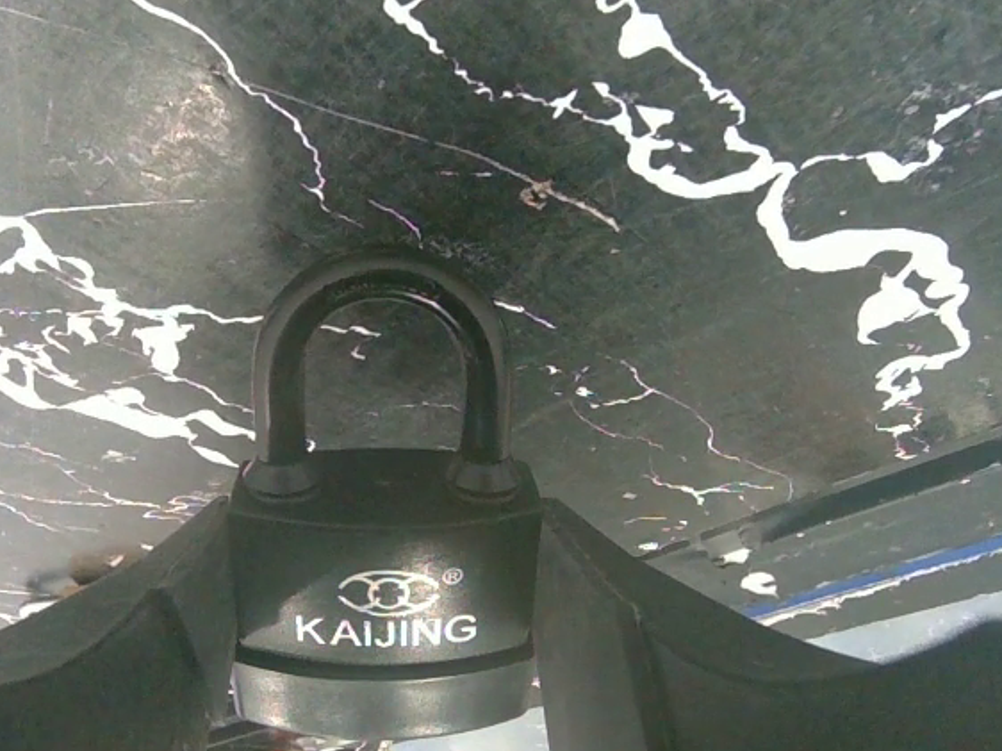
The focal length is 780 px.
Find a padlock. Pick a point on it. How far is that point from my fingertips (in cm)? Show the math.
Where the fingertips would meet: pixel (390, 514), depth ≈ 14.9 cm
Padlock: pixel (386, 536), depth ≈ 12.6 cm
Forward = object depth - fingertip depth = 12.6 - 14.9 = -2.3 cm
Right of the fingertips ≈ -0.1 cm
Down from the fingertips ≈ 0.1 cm
Distance = √(forward² + right² + down²) = √((-2.3)² + (-0.1)² + 0.1²) = 2.3 cm
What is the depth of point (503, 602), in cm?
13.4
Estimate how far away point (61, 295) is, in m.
0.16
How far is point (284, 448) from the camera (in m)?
0.13
